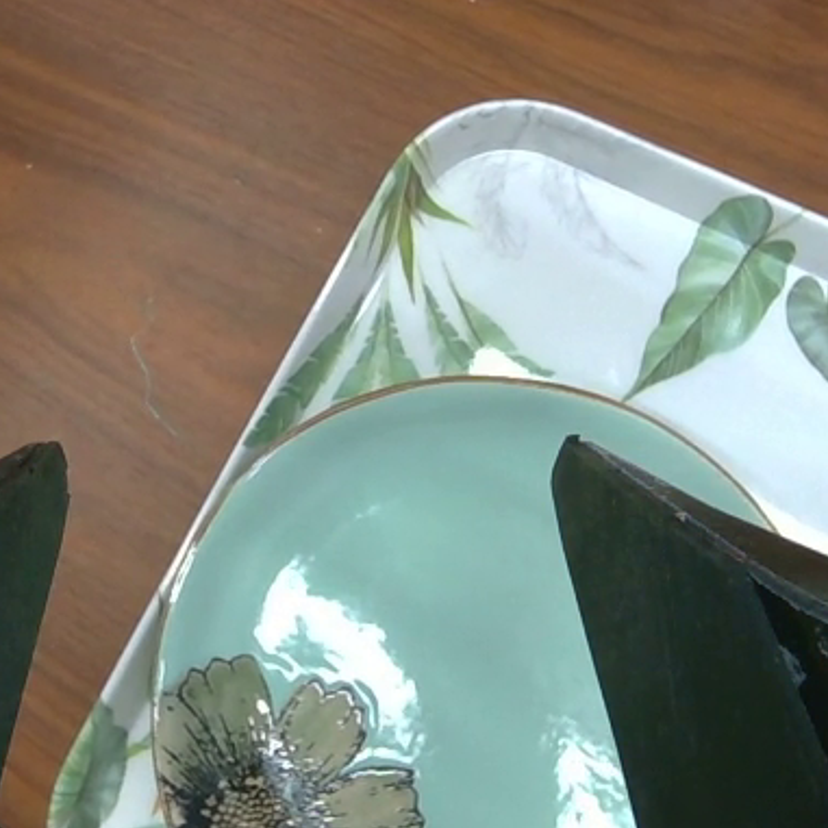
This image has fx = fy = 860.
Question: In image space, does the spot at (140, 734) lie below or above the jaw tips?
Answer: below

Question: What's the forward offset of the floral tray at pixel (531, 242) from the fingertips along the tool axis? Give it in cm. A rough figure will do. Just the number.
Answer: 13

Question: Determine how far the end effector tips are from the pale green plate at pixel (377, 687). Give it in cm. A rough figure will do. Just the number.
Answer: 14

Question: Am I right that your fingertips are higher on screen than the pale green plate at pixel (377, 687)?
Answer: yes

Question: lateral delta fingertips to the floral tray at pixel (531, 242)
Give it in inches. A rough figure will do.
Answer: 3 to the right

